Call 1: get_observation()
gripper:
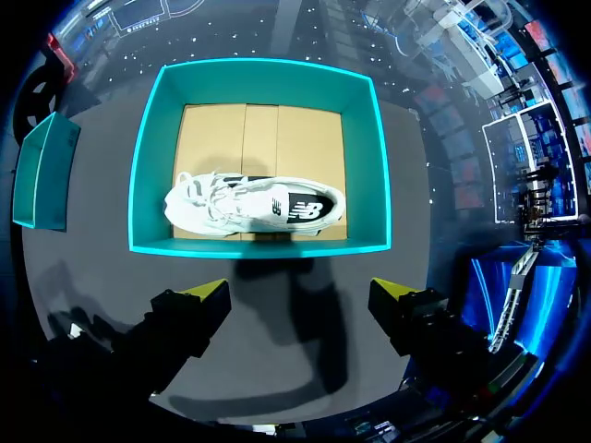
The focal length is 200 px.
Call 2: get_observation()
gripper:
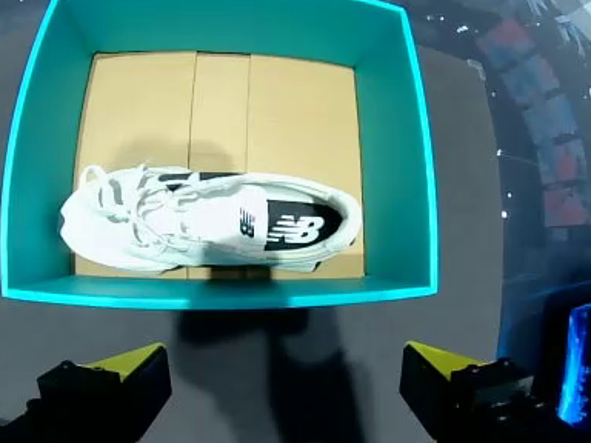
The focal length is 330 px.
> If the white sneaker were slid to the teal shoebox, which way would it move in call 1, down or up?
Up
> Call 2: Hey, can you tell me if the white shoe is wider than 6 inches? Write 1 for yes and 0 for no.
0
